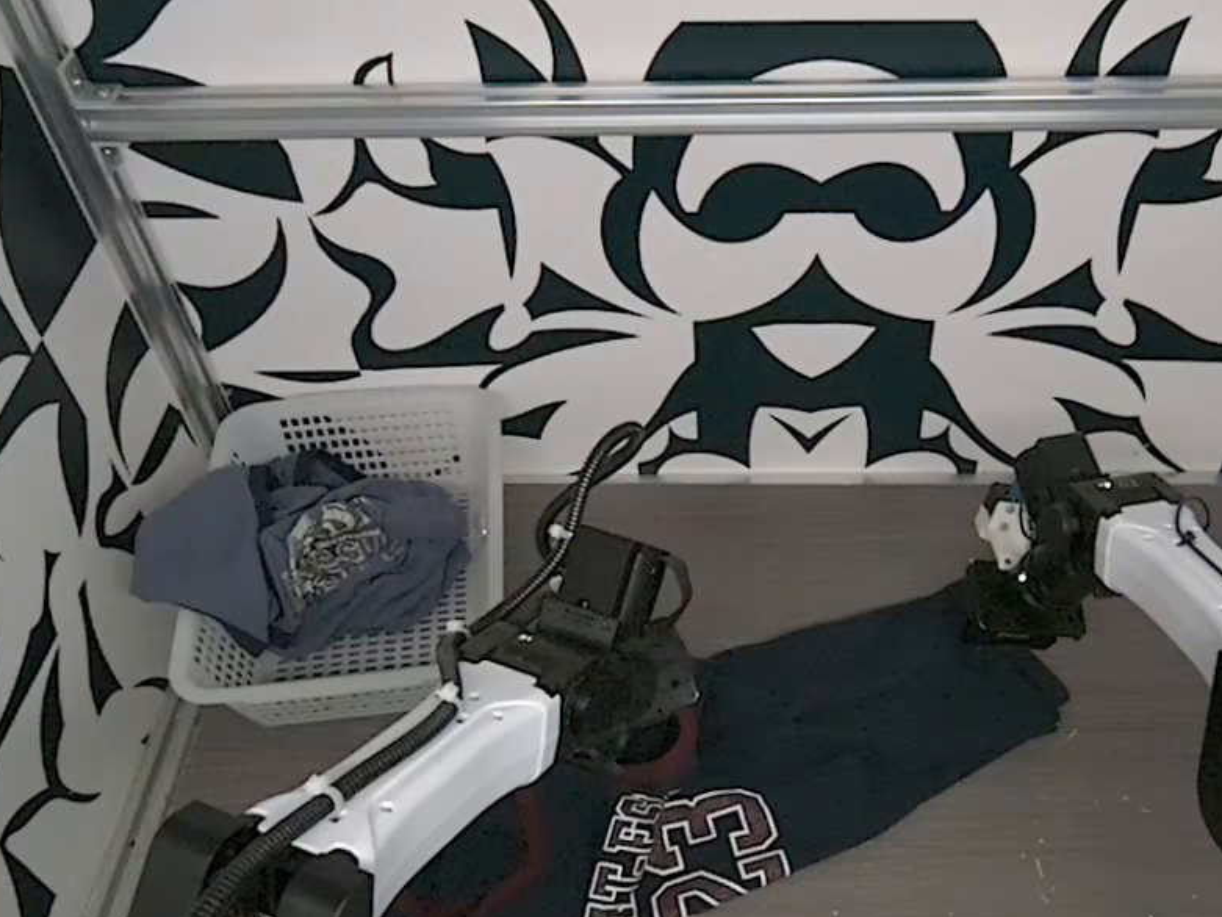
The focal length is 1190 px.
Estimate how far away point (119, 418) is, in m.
1.059
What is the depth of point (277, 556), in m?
1.036
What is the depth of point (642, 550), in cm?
74.0
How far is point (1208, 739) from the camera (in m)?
0.692
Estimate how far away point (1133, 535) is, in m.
0.798
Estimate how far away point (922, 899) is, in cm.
96.0
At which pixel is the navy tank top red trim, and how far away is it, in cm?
(646, 831), 92.2 cm
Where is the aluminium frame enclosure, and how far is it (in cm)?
(111, 108), 94.1 cm
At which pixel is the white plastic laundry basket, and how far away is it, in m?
(449, 442), 1.202 m
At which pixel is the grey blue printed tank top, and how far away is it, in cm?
(310, 553), 107.1 cm
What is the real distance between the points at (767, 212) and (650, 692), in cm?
47.1
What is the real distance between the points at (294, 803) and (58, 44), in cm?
74.0
